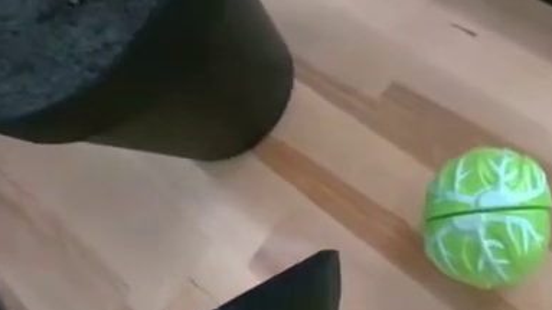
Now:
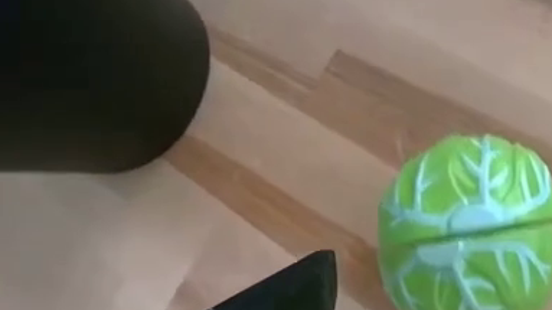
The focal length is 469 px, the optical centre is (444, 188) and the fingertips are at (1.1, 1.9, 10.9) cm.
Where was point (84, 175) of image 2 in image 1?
[186, 160]
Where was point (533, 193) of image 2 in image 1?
[533, 187]
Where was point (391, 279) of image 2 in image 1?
[431, 239]
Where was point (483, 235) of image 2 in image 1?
[498, 211]
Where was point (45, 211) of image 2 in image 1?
[151, 186]
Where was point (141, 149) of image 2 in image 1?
[234, 143]
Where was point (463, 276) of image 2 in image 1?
[483, 237]
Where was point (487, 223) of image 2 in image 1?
[502, 203]
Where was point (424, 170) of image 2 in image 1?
[461, 166]
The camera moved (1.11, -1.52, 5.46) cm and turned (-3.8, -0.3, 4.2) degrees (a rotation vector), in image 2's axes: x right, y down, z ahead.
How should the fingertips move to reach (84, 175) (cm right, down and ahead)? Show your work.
In image 1: (186, 160)
Lens distortion: small
Corrected for the turn = (186, 160) rotated by (3.8, 0.3, -4.2) degrees = (185, 148)
Parallax in x = 185 − 84 = 101 px
Pixels from centre = 185 − 444 = -259 px
Depth = (focal length × move right − pixels from centre × move ahead) ÷ parallax = (469 × 1.11 − (-259) × 5.46) ÷ 101 = (520.59 − (-1414.14)) ÷ 101 = 1934.73 ÷ 101 = 19.2 cm
Right of the camera ≈ -15.0 cm
Down from the camera ≈ -0.5 cm
From the fingertips = (right, down, depth) − fingertips = (-15.0, -0.5, 19.2) − (1.1, 1.9, 10.9) = (-16.1, -2.4, 8.3) cm
Between the fingers? no
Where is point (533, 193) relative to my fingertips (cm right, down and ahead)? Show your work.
In image 1: (533, 187)
Lens distortion: small
Corrected for the turn = (533, 187) rotated by (3.8, 0.3, -4.2) degrees = (534, 149)
Parallax in y = 149 − 193 = -44 px
Pixels from centre = 149 − 188 = -39 px
Depth = (focal length × move down − pixels from centre × move ahead) ÷ parallax = (469 × (-1.52) − (-39) × 5.46) ÷ (-44) = (-712.88 − (-212.94)) ÷ (-44) = -499.94 ÷ (-44) = 11.4 cm
Right of the camera = (x − centre x) × depth ÷ focal length = (533 − 444) × 11.4 ÷ 469 = 2.2 cm
Down from the camera = (y − centre y) × depth ÷ focal length = (193 − 188) × 11.4 ÷ 469 = 0.1 cm
From the fingertips = (right, down, depth) − fingertips = (2.2, 0.1, 11.4) − (1.1, 1.9, 10.9) = (1.1, -1.8, 0.5) cm
Between the fingers? maybe
